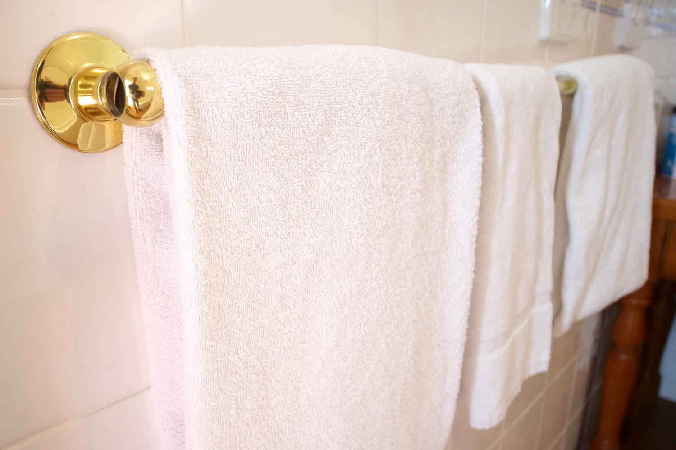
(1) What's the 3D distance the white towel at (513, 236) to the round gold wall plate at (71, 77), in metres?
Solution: Close to 0.351 metres.
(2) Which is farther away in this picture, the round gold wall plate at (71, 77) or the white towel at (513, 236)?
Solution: It's the white towel.
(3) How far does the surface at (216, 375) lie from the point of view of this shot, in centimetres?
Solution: Somewhere near 39.2 centimetres.
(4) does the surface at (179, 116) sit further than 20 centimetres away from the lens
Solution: yes
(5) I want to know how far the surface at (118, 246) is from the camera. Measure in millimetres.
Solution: Its depth is about 428 millimetres.
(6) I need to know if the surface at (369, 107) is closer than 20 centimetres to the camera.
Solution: no
